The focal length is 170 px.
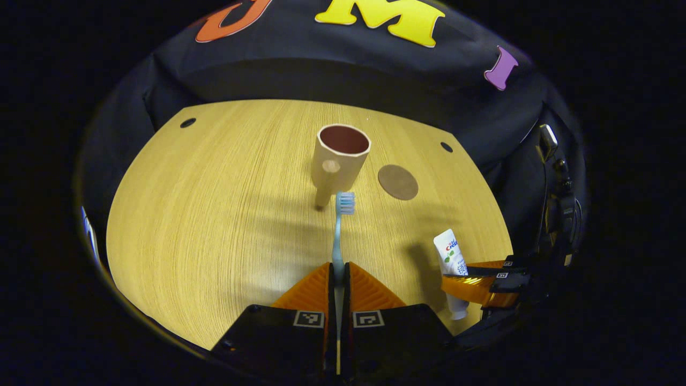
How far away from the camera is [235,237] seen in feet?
0.728

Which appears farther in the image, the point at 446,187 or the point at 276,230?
the point at 446,187

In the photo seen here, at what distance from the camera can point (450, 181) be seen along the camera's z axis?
0.418 m

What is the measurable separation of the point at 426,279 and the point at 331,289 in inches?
9.22

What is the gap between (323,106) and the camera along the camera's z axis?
0.475m

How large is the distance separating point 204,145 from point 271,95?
0.285m

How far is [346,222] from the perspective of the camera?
277 millimetres

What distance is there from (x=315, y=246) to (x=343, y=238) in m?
0.046

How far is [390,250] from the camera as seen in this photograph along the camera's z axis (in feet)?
0.881

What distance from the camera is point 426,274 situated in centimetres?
25.0

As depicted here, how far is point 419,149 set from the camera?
1.516 ft

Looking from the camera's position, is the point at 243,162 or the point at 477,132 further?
the point at 477,132

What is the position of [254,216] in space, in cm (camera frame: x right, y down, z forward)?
(-14.0, 3.7, 24.9)

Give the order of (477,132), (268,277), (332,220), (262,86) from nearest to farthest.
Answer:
(268,277) → (332,220) → (262,86) → (477,132)

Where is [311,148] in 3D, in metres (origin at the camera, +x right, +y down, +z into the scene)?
(-0.066, -0.119, 0.360)

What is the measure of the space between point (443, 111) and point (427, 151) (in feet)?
0.803

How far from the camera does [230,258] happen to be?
0.662ft
